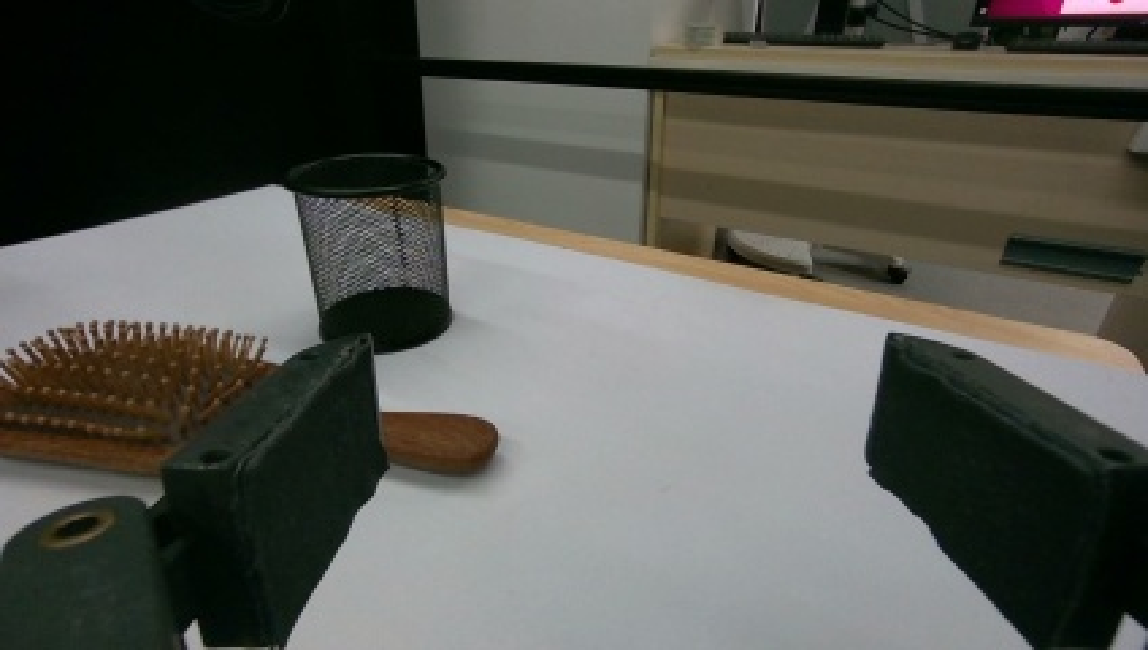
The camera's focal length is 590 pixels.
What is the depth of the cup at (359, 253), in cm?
32.6
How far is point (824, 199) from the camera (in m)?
1.359
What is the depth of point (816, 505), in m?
0.238
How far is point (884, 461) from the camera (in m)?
0.094
